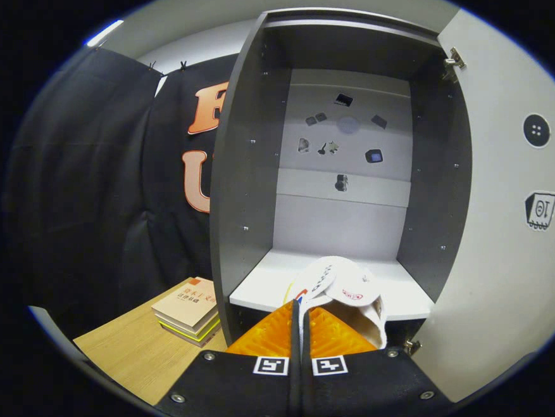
1. Is the spot at [448, 151] further away from the camera than the spot at [421, 128]?
no
2. Depth-wise, which is further back, the spot at [259, 244] or the spot at [203, 353]?
the spot at [259, 244]
3. Tell me the depth offset from the spot at [288, 184] to the spot at [163, 248].
about 38.6 cm
4. How far back from the lens is the spot at [421, 352]?
about 18.4 cm
5. Checking: how far is the spot at [163, 248] from the spot at [421, 128]?
about 114.8 cm
